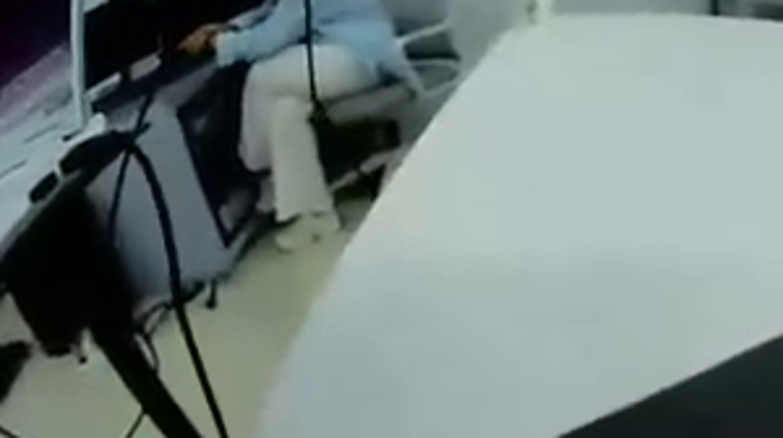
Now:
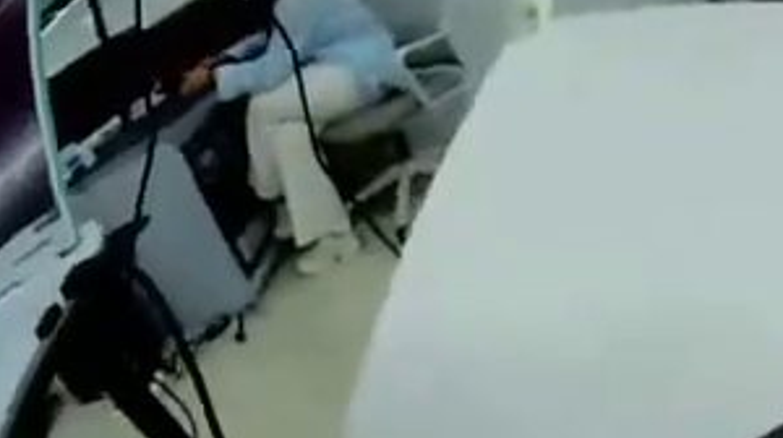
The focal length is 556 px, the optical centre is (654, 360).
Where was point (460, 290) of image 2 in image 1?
[426, 235]
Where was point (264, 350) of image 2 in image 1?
[233, 317]
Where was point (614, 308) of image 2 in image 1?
[569, 258]
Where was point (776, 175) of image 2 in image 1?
[742, 163]
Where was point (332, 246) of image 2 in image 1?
[312, 225]
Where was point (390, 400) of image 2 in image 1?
[344, 323]
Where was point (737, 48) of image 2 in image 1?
[724, 56]
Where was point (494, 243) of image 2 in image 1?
[465, 198]
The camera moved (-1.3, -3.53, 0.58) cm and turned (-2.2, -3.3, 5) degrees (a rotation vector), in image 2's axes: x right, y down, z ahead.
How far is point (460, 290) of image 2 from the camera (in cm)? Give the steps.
Same point in image 1: (426, 235)
Lens distortion: too large to triangulate
Depth ≈ 30.7 cm
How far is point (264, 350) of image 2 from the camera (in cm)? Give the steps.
Same point in image 1: (233, 317)
Lens distortion: too large to triangulate
Depth ≈ 144.2 cm
